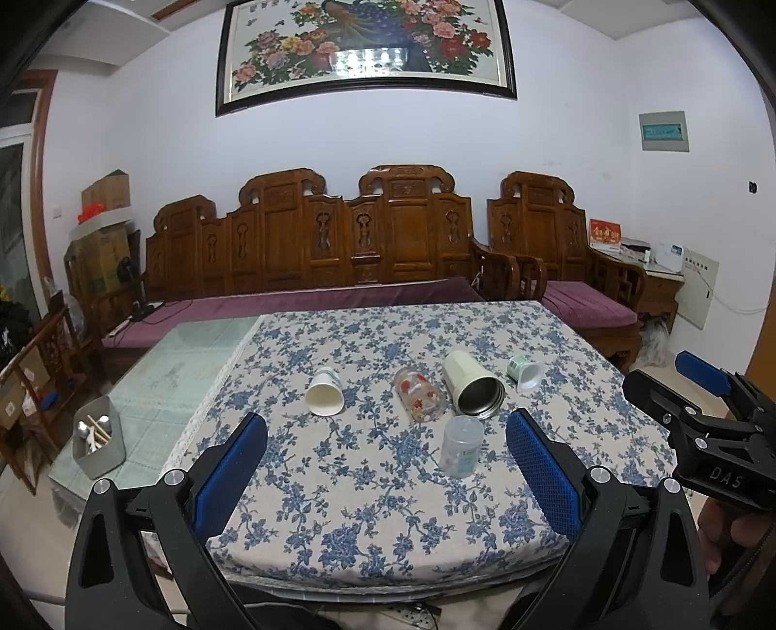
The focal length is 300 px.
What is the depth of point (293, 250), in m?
1.552
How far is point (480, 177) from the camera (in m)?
1.496
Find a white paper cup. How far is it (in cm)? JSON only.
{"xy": [324, 399], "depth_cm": 51.6}
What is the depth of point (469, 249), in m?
1.567
